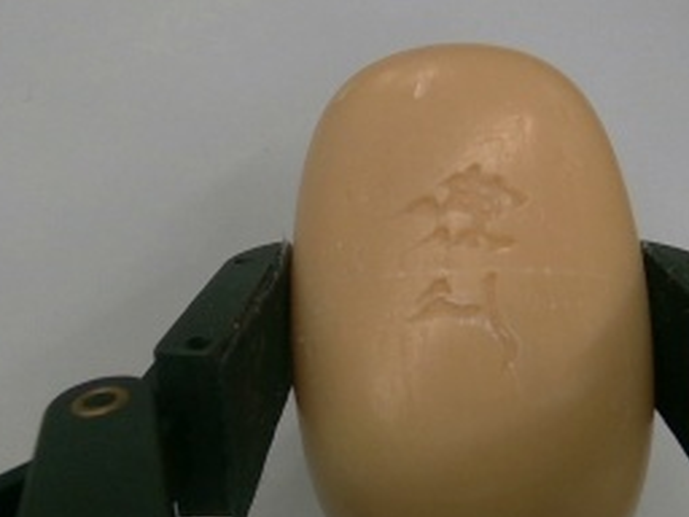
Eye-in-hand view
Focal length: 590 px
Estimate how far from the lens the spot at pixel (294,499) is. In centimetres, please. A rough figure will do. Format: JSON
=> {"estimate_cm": 14}
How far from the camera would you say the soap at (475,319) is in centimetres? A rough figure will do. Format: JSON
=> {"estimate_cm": 8}
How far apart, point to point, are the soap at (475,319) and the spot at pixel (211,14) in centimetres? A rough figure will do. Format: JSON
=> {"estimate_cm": 18}
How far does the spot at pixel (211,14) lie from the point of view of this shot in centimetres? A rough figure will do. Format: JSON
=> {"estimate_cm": 21}
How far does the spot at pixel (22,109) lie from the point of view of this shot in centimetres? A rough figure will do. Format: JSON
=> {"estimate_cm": 20}
